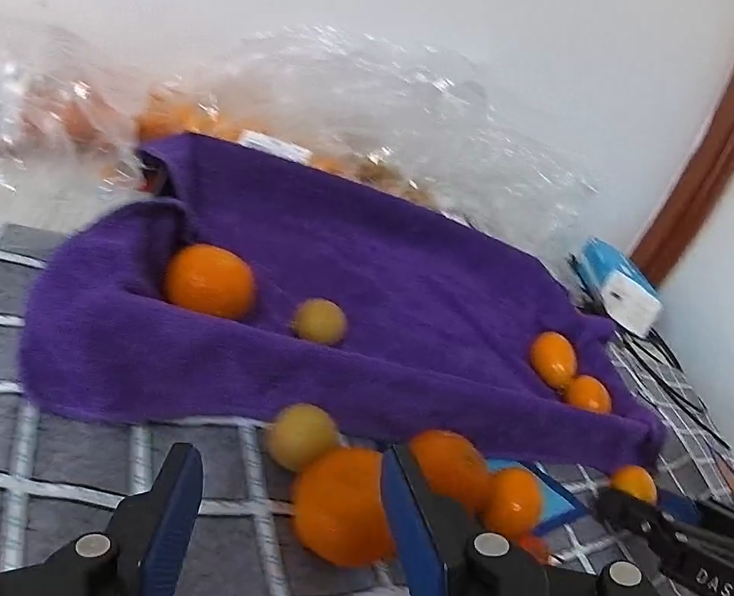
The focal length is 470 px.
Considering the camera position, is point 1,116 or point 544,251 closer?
point 1,116

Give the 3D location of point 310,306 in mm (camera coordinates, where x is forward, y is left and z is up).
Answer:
(226, 27, -4)

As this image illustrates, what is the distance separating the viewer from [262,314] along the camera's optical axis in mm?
230

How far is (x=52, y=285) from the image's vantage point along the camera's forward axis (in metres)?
0.138

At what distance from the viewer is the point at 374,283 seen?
12.27 inches

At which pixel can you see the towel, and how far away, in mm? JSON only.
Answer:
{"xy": [376, 302], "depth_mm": 293}

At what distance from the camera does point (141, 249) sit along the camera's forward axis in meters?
0.178

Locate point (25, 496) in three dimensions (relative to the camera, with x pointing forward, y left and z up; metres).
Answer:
(0.108, 0.105, -0.061)

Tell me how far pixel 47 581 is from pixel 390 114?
453mm

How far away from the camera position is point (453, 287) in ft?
1.205

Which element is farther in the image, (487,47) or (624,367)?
(487,47)

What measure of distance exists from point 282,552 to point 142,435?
66 millimetres

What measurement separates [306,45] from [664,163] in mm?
588

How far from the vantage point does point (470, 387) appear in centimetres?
20.7

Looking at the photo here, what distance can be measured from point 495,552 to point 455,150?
444 mm

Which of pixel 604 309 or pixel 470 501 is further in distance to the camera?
pixel 604 309

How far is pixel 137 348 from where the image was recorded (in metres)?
0.145

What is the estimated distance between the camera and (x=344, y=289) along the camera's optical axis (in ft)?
0.939
